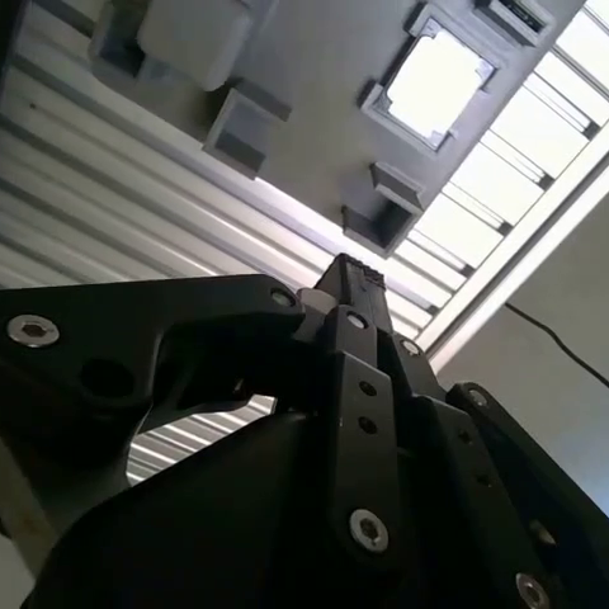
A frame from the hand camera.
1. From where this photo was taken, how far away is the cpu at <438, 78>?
Looks like 27.8 cm.
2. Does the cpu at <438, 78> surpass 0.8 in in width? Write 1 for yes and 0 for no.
1
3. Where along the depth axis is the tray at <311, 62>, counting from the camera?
Its depth is about 28.7 cm.
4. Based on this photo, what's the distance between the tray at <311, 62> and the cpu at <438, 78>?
About 7.3 cm.
